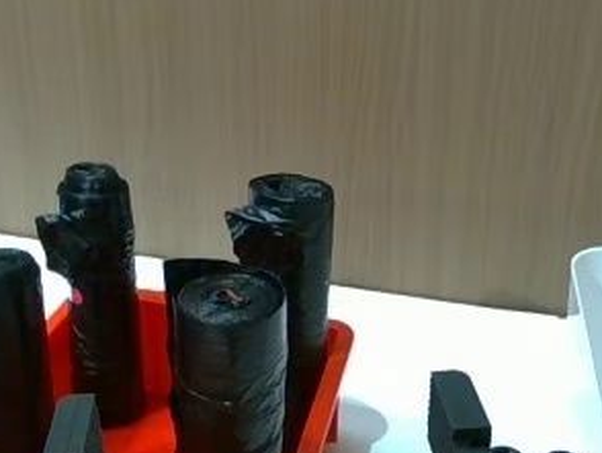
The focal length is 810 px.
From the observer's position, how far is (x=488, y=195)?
0.60 meters

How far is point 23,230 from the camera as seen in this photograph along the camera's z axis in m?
0.72

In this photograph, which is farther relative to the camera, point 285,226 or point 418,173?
point 418,173

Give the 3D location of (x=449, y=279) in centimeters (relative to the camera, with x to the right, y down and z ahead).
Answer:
(11.4, 4.0, 63.7)

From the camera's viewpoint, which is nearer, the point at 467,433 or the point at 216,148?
the point at 467,433

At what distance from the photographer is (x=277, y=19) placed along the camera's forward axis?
581 millimetres

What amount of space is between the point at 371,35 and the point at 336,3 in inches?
1.34

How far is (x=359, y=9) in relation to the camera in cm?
56.3

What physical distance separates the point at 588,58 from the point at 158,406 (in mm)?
360

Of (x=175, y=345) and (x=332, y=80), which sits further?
(x=332, y=80)

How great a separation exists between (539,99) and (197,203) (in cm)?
27.9

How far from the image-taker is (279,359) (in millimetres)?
332

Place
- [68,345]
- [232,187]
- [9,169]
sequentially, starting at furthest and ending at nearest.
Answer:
1. [9,169]
2. [232,187]
3. [68,345]

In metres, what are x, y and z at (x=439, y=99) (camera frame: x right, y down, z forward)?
(0.098, -0.091, 0.577)

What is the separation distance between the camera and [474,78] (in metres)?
0.56

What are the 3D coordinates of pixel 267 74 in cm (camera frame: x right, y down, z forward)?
(-2.6, -11.4, 60.1)

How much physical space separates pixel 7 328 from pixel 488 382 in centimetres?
33.4

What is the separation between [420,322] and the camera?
2.033 feet

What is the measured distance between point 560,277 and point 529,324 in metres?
0.04

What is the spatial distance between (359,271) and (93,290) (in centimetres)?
25.9

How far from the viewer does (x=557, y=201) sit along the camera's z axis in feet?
1.93

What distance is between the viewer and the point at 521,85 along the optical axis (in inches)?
21.98

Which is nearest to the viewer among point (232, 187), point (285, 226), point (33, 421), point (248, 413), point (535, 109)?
point (248, 413)
